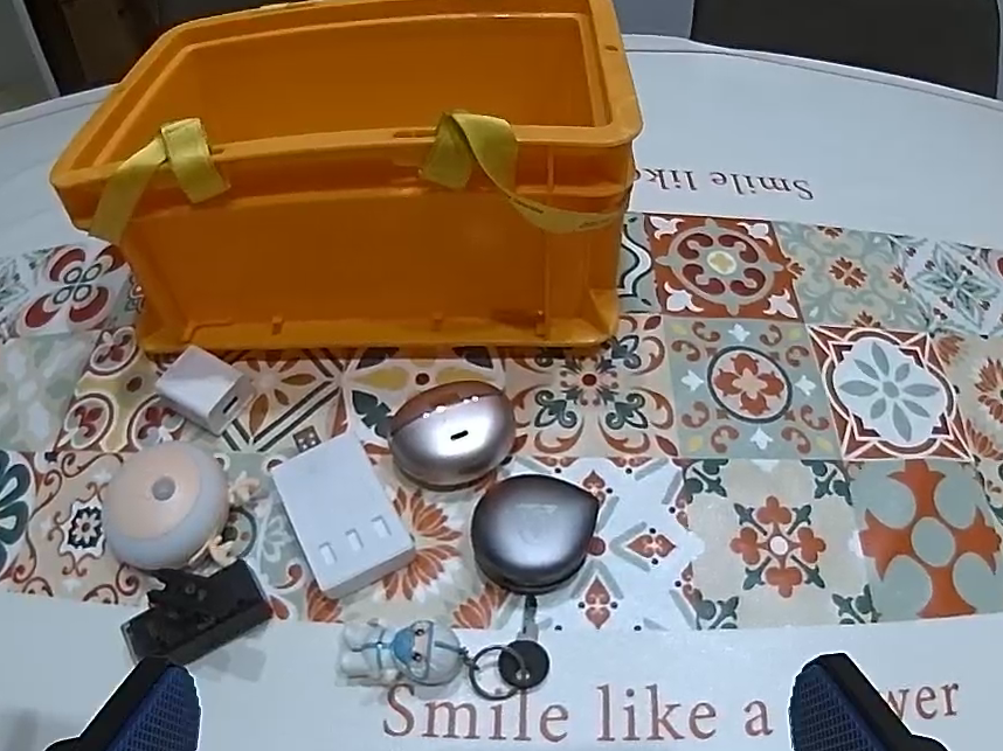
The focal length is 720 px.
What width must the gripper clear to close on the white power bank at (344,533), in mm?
I'd estimate 49 millimetres.
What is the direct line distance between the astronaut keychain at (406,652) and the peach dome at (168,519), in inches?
About 5.3 inches.
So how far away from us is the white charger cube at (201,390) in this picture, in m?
It's about 0.372 metres away.
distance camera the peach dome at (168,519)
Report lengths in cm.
It's about 32.1 centimetres away.
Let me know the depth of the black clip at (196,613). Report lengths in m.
Its depth is about 0.299 metres.
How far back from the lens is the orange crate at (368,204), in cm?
Maybe 31.6 centimetres.
